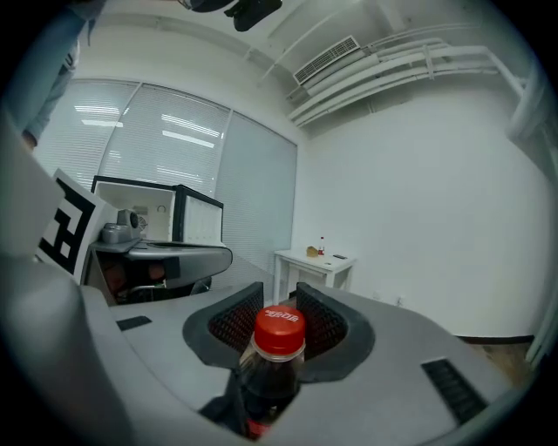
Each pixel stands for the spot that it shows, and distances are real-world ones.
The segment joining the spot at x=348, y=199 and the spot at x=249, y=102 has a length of 180cm.
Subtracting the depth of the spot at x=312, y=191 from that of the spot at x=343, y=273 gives -48cm.
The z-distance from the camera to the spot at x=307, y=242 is 190cm.
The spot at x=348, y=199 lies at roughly 152cm from the camera.
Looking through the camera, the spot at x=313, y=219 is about 187cm away.
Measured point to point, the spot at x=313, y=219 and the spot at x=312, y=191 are 44cm apart.
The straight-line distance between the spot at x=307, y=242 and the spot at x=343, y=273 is 68cm.
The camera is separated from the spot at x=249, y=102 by 137cm.
